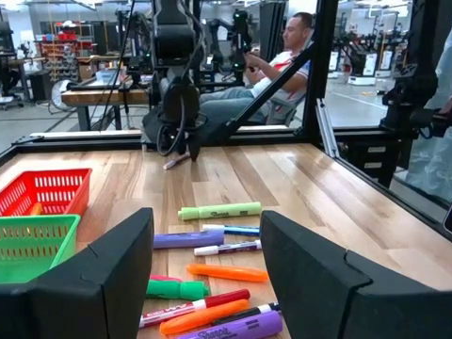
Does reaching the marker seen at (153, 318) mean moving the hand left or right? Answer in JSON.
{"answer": "left"}
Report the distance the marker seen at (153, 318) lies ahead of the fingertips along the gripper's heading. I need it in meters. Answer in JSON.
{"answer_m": 0.121}
